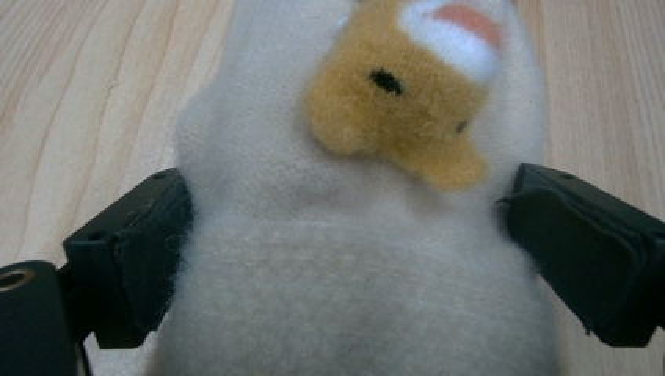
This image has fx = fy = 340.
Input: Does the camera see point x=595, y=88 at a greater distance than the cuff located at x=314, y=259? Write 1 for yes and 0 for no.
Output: 1
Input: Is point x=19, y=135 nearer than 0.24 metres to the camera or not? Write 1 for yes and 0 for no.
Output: 1
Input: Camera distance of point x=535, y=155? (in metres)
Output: About 0.10 metres from the camera.
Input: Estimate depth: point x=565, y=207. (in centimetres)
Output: Somewhere near 7 centimetres.
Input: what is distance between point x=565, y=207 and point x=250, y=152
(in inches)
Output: It comes to 3 inches.
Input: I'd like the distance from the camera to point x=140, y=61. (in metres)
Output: Point x=140, y=61 sits about 0.12 metres away.
